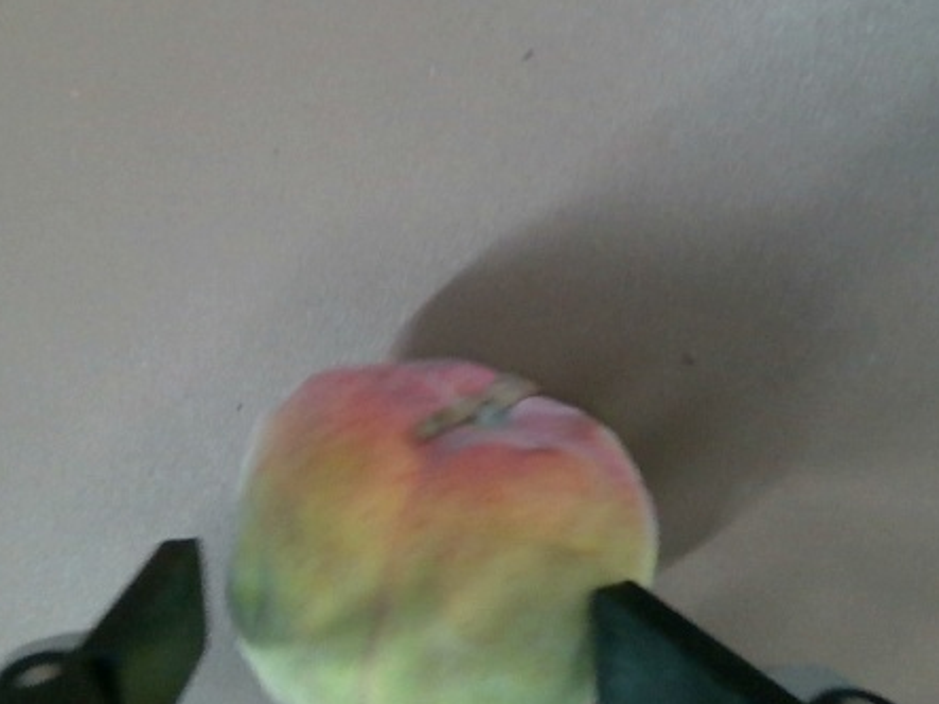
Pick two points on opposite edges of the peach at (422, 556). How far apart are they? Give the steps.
Physical size ≈ 6.5 cm
Opposite edges: (246, 471), (589, 637)
Size in the image = √((589 − 246)² + (637 − 471)²) = 381 px
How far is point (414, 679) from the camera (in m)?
0.122
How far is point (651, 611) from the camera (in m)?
0.124
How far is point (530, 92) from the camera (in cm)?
17.6
